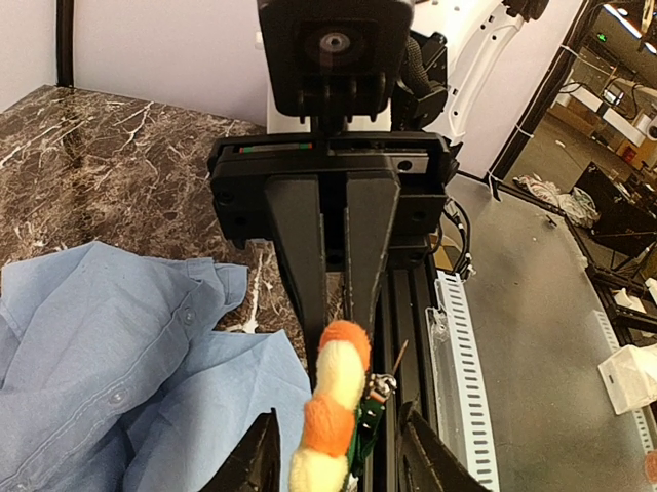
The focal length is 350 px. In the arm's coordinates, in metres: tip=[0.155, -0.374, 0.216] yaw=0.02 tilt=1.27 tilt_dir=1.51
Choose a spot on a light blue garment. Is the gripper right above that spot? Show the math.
Light blue garment: pixel (126, 397)
Going straight down, the gripper lands at: (332, 430)
Offset right in the picture ≈ -0.094 m
Offset up in the picture ≈ 0.035 m
Picture right, in the arm's axes = (cos(yaw), sin(yaw)) = (cos(0.02), sin(0.02)) = (1.000, 0.020)
Picture up, in the arm's axes = (-sin(yaw), cos(yaw)) = (-0.020, 1.000)
Move = offset right × picture right + offset up × picture up = -0.094 × (1.000, 0.020) + 0.035 × (-0.020, 1.000) = (-0.095, 0.033) m
New position = tip + move = (0.155, -0.374) + (-0.095, 0.033) = (0.060, -0.341) m
Length of the move = √((-0.095)² + 0.033²) = 0.101 m
Lined up (within 0.02 m)? 0.101 ≥ 0.02, so no
